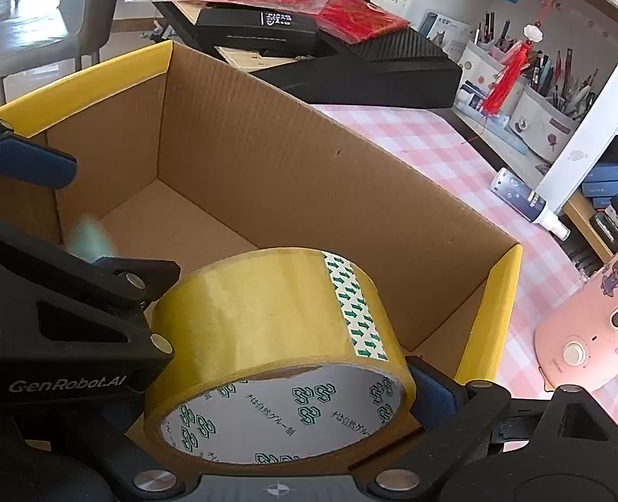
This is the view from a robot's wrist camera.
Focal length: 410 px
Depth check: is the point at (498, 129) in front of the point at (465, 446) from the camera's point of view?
no
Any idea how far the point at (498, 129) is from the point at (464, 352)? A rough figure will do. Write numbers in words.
twenty-two inches
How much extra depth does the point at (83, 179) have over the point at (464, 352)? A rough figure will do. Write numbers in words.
two inches
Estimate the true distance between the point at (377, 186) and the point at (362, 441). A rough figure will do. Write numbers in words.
five inches
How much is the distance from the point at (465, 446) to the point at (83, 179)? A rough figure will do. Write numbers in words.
ten inches
